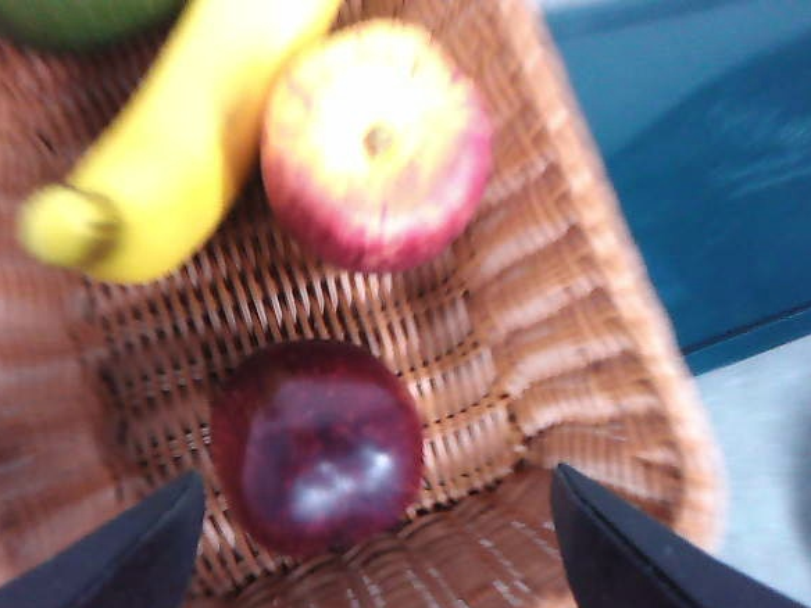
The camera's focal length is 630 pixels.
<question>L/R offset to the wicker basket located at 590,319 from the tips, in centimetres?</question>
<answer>From here, 6.5 cm to the right.</answer>
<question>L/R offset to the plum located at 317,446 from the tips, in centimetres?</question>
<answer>From here, 1.7 cm to the left.</answer>
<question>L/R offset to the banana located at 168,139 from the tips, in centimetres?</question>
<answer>From here, 6.0 cm to the left.</answer>
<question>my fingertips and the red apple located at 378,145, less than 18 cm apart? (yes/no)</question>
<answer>yes</answer>
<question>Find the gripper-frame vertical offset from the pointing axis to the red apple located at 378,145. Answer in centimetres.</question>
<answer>It's 5.9 cm up.</answer>
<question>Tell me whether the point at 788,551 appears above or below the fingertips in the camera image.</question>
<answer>In the camera image, the point at 788,551 is below the fingertips.</answer>
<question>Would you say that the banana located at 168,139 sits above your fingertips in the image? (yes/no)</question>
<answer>Yes.</answer>
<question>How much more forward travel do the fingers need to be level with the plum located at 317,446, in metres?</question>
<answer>0.037 m along the approach axis.</answer>
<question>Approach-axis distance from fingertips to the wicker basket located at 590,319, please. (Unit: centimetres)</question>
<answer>Approximately 8.3 cm.</answer>
